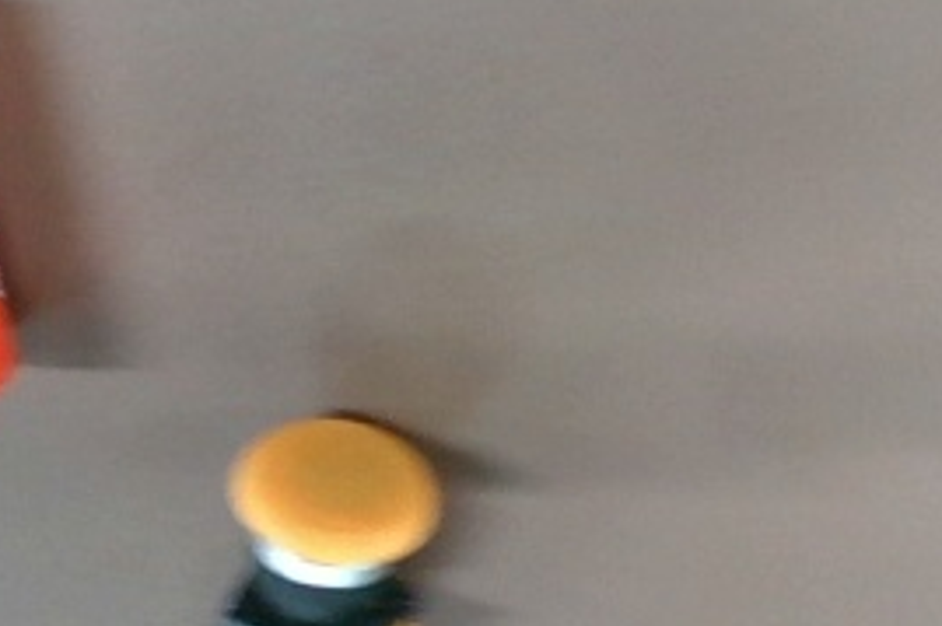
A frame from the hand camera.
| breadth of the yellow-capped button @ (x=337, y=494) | 0.041 metres. |
